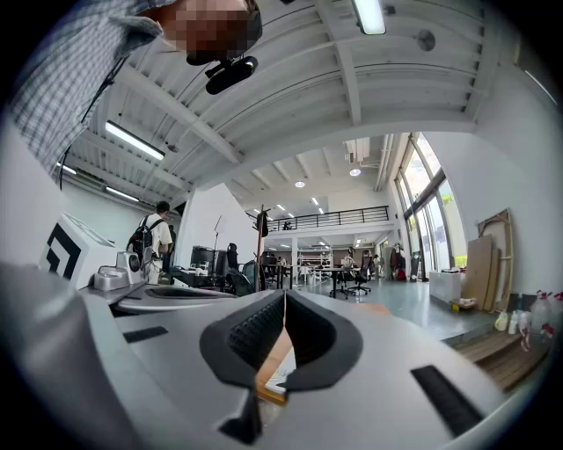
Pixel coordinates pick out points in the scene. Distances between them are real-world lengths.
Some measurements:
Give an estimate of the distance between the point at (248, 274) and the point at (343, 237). About 4.80 meters.
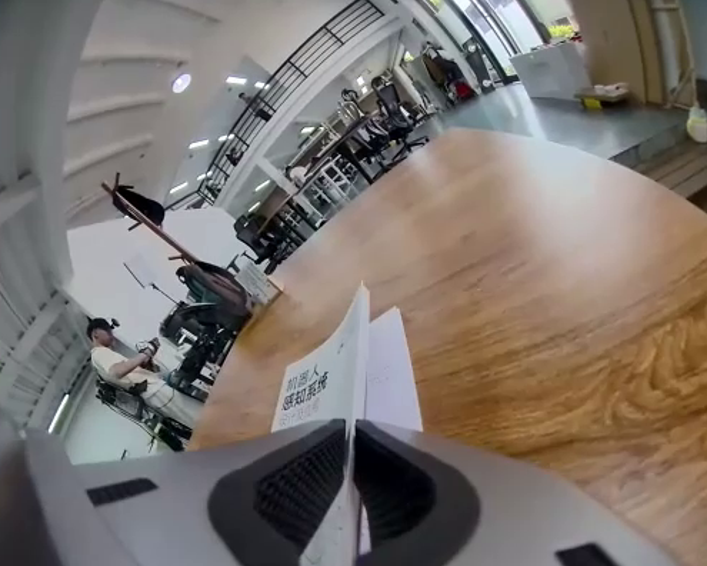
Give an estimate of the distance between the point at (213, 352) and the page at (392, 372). About 1.72 meters.
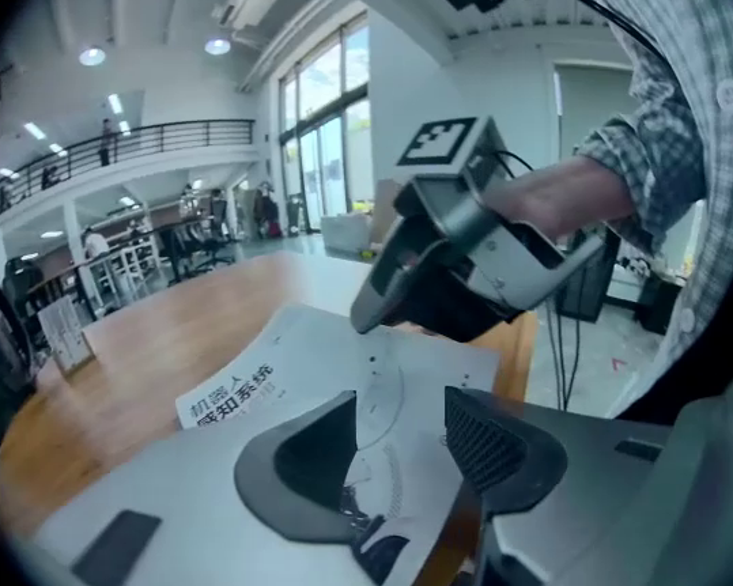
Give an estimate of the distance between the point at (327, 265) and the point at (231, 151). About 5.56 meters.
